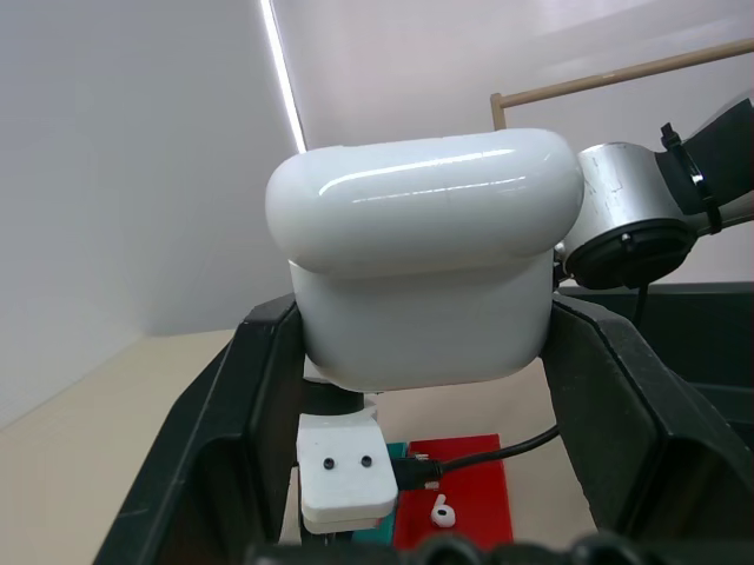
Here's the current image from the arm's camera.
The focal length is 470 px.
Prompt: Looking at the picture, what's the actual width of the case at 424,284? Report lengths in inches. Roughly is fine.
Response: 2

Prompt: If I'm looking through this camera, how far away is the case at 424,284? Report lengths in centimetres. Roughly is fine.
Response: 8

